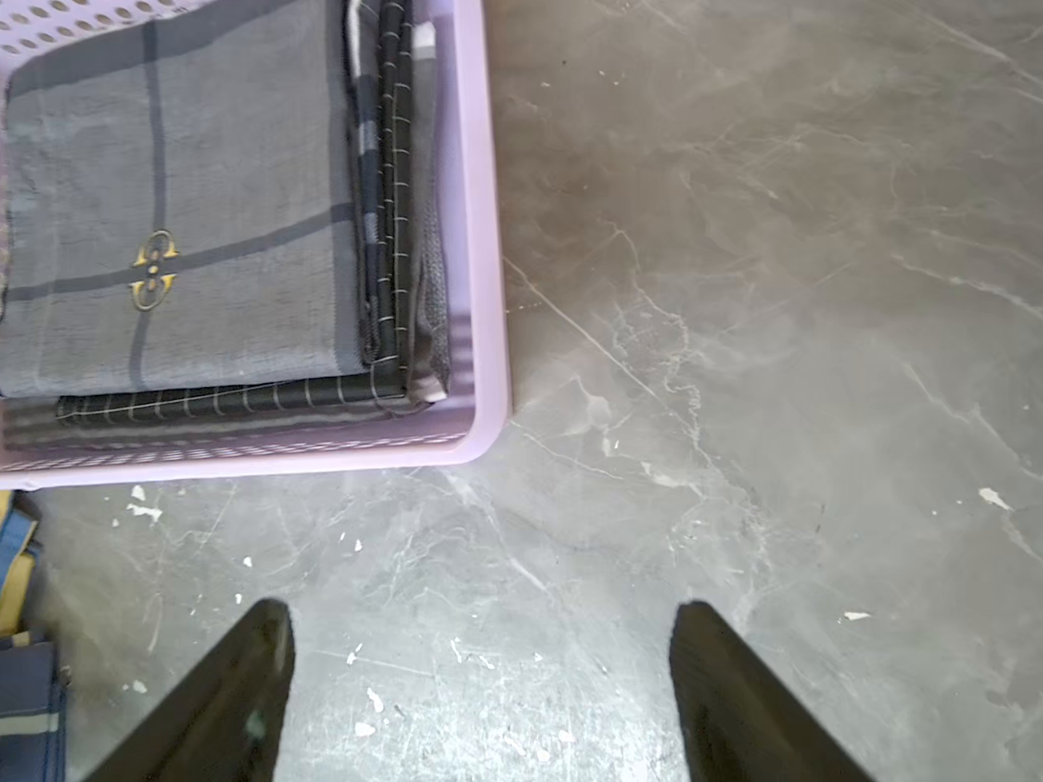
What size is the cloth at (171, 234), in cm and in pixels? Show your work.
Actual span ≈ 18.5 cm
Edge pixels: (160, 21), (179, 386)
Apparent span = √((179 - 160)² + (386 - 21)²) = 365 px
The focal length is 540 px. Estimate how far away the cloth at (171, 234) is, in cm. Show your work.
Depth = focal length · actual span / apparent span = 540 · 18.5 / 365 = 27.4 cm
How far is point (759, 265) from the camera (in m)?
0.25
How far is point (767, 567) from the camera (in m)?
0.23
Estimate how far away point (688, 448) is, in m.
0.24
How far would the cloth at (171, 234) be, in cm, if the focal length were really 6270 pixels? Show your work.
Depth = focal length · actual span / apparent span = 6270 · 18.5 / 365 = 317.8 cm
